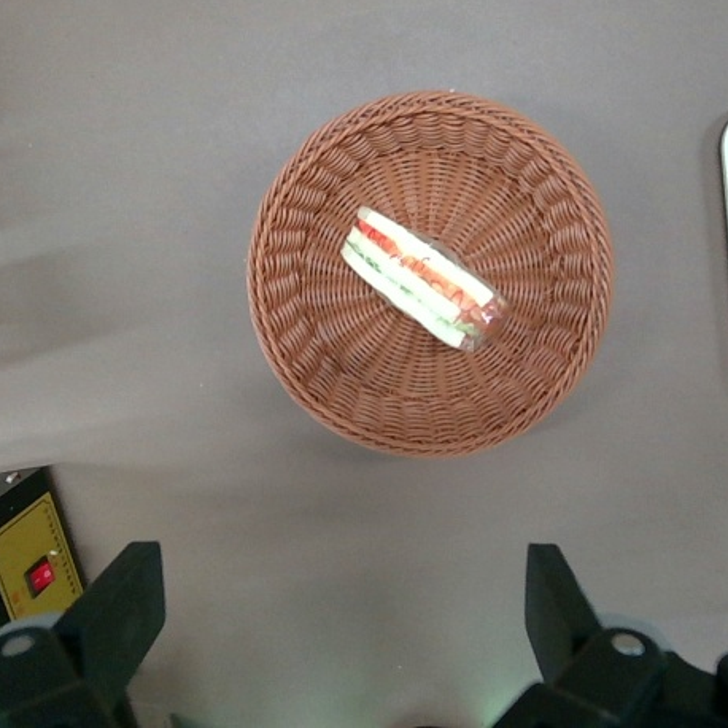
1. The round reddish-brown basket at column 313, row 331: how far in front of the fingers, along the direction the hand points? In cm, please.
39.2cm.
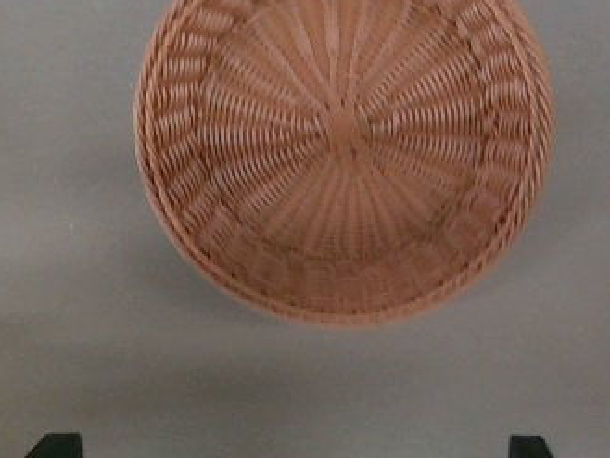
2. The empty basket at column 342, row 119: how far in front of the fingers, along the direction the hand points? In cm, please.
39.8cm.
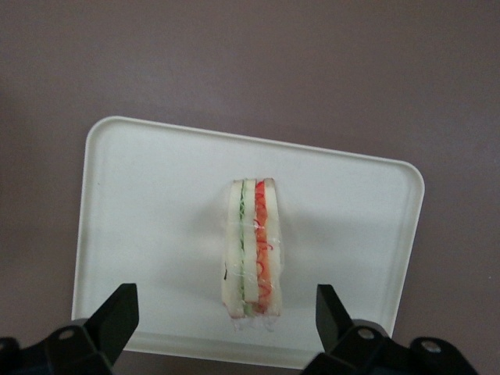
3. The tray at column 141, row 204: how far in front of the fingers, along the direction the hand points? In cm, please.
18.5cm.
